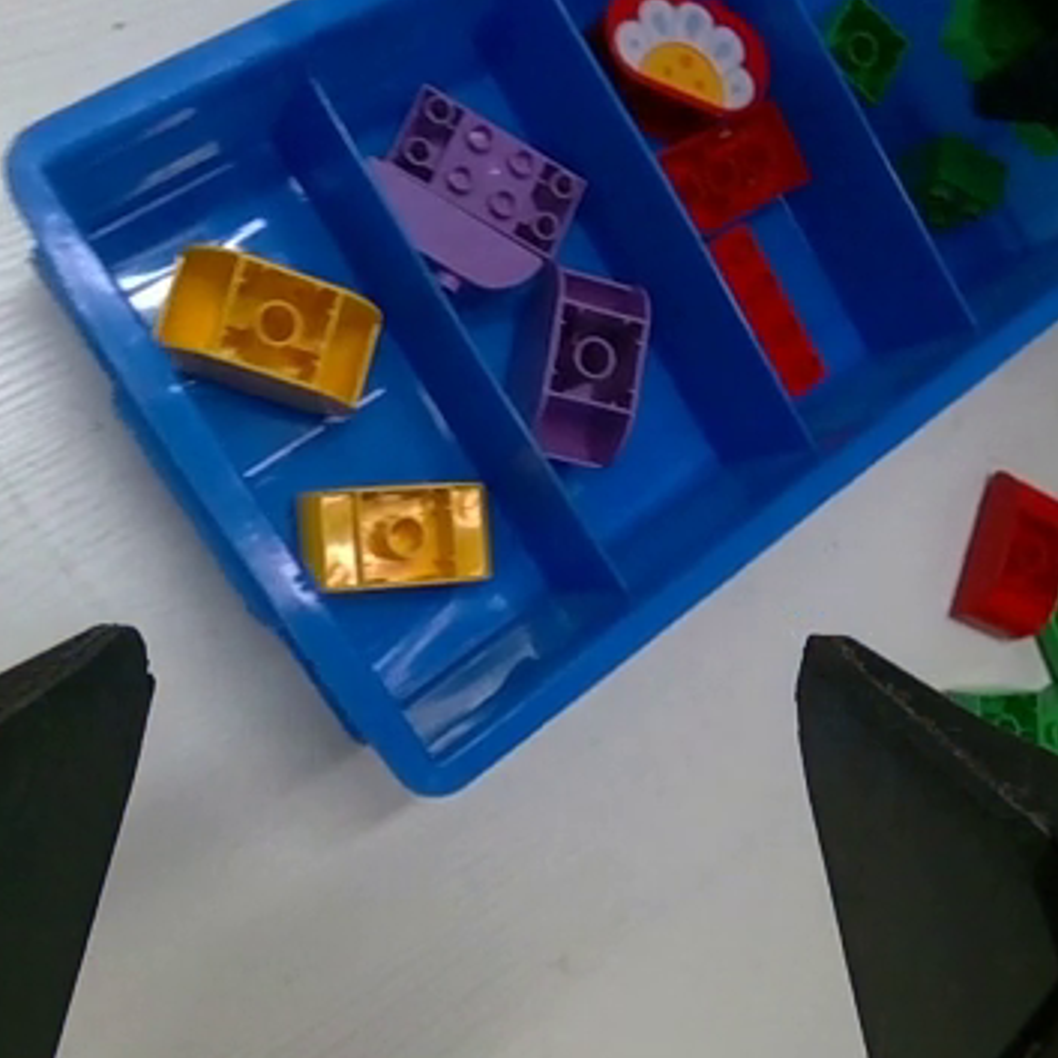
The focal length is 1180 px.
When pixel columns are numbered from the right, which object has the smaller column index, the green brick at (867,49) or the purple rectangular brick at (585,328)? The green brick.
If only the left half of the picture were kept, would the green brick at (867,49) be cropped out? Yes.
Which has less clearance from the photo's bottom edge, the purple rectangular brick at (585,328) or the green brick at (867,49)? The purple rectangular brick.
